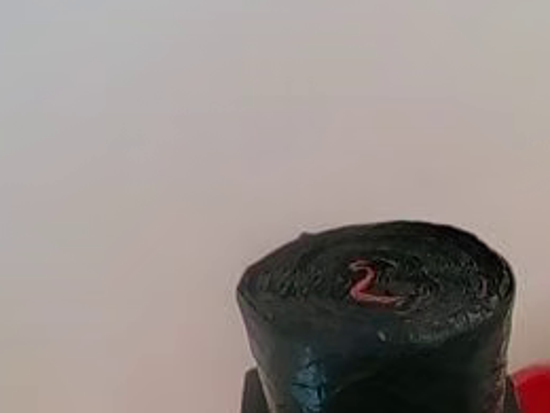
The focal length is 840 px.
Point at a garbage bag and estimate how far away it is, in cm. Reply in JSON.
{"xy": [377, 348], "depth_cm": 12.9}
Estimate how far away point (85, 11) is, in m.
0.324
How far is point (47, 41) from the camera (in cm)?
32.0
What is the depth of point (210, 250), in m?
0.387
